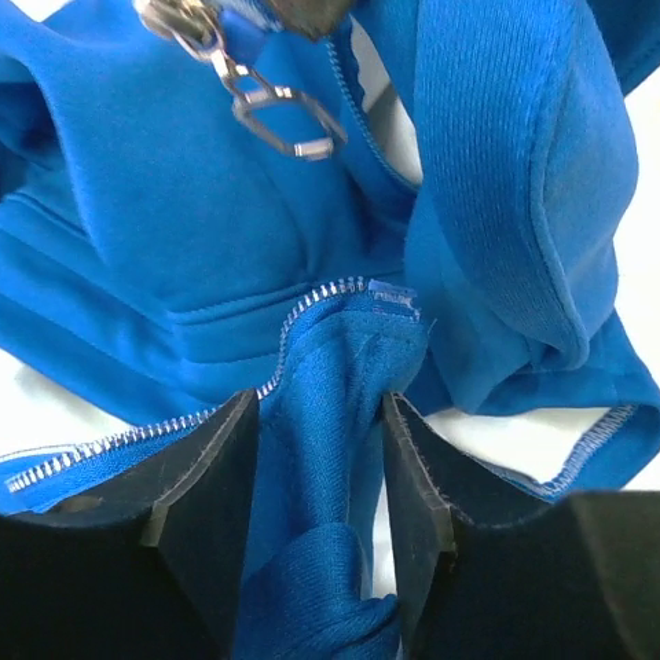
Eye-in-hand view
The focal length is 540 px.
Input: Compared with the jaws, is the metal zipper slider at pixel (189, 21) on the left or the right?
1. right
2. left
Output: 2
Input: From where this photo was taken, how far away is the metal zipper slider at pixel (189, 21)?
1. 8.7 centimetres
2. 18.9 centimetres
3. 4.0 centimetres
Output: 1
